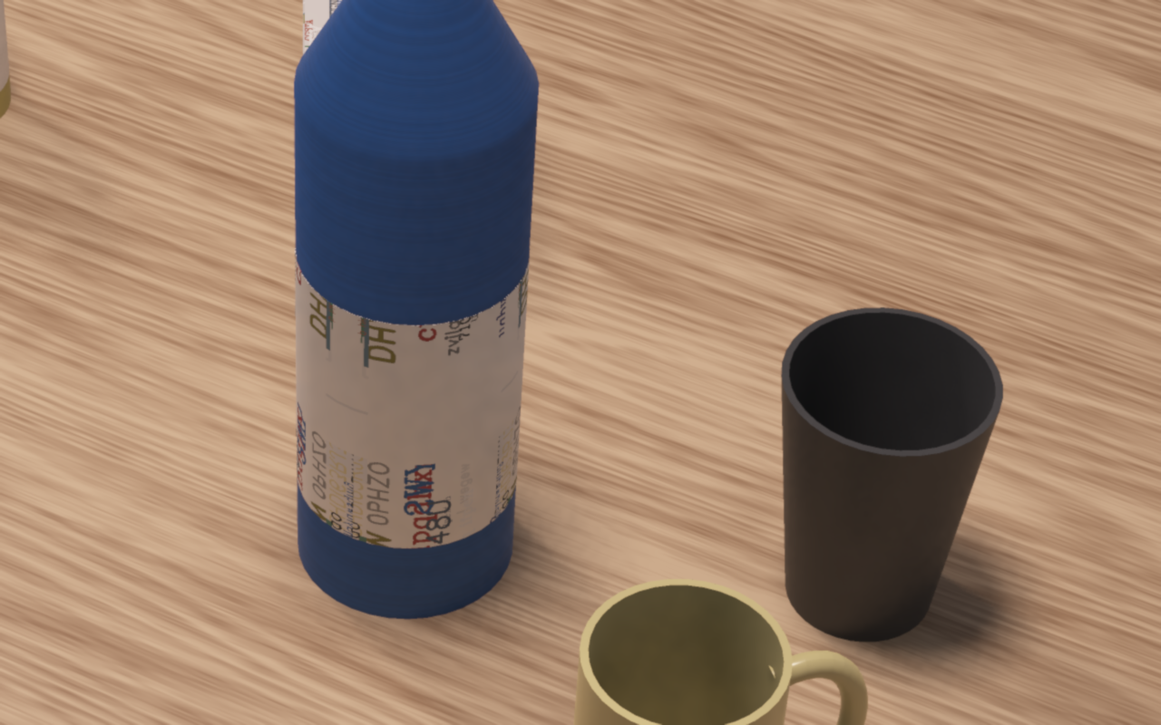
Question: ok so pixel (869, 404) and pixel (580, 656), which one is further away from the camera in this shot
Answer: That would be pixel (869, 404).

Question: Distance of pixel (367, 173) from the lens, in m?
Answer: The depth is 1.09 metres.

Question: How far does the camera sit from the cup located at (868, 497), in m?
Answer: 1.18 metres, roughly.

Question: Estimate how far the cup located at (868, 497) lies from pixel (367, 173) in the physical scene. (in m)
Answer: Around 0.23 metres.

